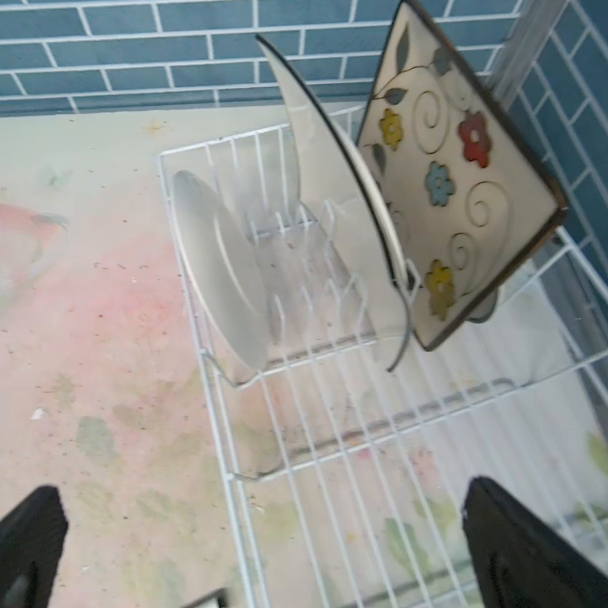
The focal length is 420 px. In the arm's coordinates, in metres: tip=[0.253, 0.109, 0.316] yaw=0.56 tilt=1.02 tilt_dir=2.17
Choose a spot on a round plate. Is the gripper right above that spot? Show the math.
Round plate: pixel (213, 242)
Going straight down, the gripper lands at: (274, 533)
Error right in the picture ≈ -0.041 m
Error up in the picture ≈ 0.180 m
Picture right, in the arm's axes = (cos(yaw), sin(yaw)) = (cos(0.56), sin(0.56)) = (0.847, 0.531)
Picture up, in the arm's axes = (-sin(yaw), cos(yaw)) = (-0.531, 0.847)
Move = error right × picture right + error up × picture up = -0.041 × (0.847, 0.531) + 0.180 × (-0.531, 0.847) = (-0.130, 0.131) m
Target = tip + move = (0.253, 0.109) + (-0.130, 0.131) = (0.123, 0.240) m
Length of the move = √((-0.130)² + 0.131²) = 0.185 m
Lined up (within 0.02 m)? 0.185 ≥ 0.02, so no
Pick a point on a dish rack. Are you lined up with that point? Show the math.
Dish rack: pixel (352, 450)
Going straight down, the gripper lands at: (274, 533)
Error right in the picture ≈ 0.074 m
Error up in the picture ≈ 0.061 m
Picture right, in the arm's axes = (cos(yaw), sin(yaw)) = (cos(0.56), sin(0.56)) = (0.847, 0.531)
Picture up, in the arm's axes = (-sin(yaw), cos(yaw)) = (-0.531, 0.847)
Move = error right × picture right + error up × picture up = 0.074 × (0.847, 0.531) + 0.061 × (-0.531, 0.847) = (0.030, 0.091) m
Target = tip + move = (0.253, 0.109) + (0.030, 0.091) = (0.283, 0.200) m
Length of the move = √(0.030² + 0.091²) = 0.096 m
Lined up (within 0.02 m)? 0.096 ≥ 0.02, so no
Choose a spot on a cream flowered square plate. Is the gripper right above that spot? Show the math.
Cream flowered square plate: pixel (471, 191)
Going straight down, the gripper lands at: (274, 533)
Error right in the picture ≈ 0.155 m
Error up in the picture ≈ 0.199 m
Picture right, in the arm's axes = (cos(yaw), sin(yaw)) = (cos(0.56), sin(0.56)) = (0.847, 0.531)
Picture up, in the arm's axes = (-sin(yaw), cos(yaw)) = (-0.531, 0.847)
Move = error right × picture right + error up × picture up = 0.155 × (0.847, 0.531) + 0.199 × (-0.531, 0.847) = (0.026, 0.251) m
Target = tip + move = (0.253, 0.109) + (0.026, 0.251) = (0.279, 0.360) m
Length of the move = √(0.026² + 0.251²) = 0.252 m
Lined up (within 0.02 m)? 0.252 ≥ 0.02, so no
